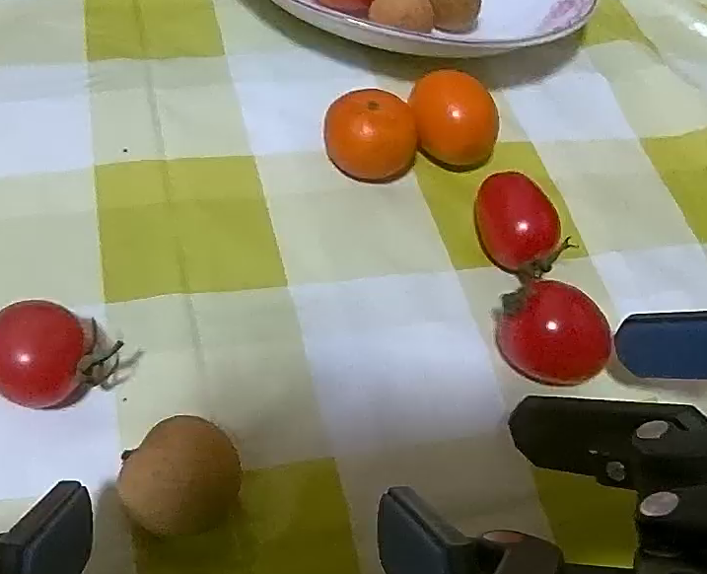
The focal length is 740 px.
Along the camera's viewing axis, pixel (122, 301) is 21.1 cm out.
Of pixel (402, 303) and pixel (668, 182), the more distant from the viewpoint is pixel (668, 182).
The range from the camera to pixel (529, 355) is 21.2 cm.
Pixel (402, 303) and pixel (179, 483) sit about 9.8 cm from each other.
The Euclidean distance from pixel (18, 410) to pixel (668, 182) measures 26.4 cm.
